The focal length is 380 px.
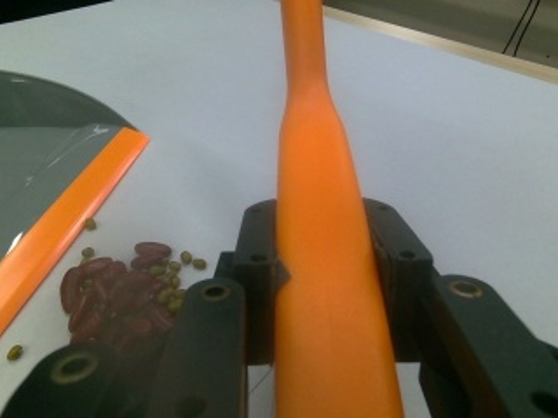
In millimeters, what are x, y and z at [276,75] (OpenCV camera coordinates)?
(-2, -108, 307)

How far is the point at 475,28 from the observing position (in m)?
1.21

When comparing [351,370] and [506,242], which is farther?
[506,242]

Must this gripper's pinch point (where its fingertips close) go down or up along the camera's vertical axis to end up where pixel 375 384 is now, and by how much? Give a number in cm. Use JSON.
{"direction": "down", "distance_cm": 2.2}

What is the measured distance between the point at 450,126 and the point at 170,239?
0.651ft

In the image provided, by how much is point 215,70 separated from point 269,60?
0.162 feet

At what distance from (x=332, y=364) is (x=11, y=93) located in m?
0.27

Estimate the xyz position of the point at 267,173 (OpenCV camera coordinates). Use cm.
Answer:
(-0.6, -2.0, 21.3)

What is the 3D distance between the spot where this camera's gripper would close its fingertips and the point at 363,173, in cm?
11.3

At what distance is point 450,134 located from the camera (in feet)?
0.81

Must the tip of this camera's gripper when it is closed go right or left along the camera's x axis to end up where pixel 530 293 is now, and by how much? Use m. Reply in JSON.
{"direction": "right", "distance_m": 0.096}

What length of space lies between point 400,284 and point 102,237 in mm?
146

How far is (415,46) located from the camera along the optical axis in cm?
35.9

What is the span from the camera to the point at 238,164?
21.8 centimetres

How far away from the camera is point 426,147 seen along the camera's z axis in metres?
0.24

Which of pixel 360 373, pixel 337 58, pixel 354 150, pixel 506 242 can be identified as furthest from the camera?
pixel 337 58

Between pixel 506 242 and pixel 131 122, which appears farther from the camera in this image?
pixel 131 122

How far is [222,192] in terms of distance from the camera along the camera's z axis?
200 millimetres

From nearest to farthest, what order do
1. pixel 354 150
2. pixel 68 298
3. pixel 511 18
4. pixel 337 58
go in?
pixel 68 298
pixel 354 150
pixel 337 58
pixel 511 18

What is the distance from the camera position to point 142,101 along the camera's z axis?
0.27 metres

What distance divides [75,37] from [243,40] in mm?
158

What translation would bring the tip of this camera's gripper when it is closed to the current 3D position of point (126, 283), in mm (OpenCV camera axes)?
(-72, 24, 43)

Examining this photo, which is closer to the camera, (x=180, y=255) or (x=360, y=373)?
(x=360, y=373)

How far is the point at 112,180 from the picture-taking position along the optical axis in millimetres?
204

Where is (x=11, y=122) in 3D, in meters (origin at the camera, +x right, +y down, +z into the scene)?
(-0.172, -0.055, 0.243)

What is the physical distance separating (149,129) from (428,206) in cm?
17.5

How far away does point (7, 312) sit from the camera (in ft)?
0.48
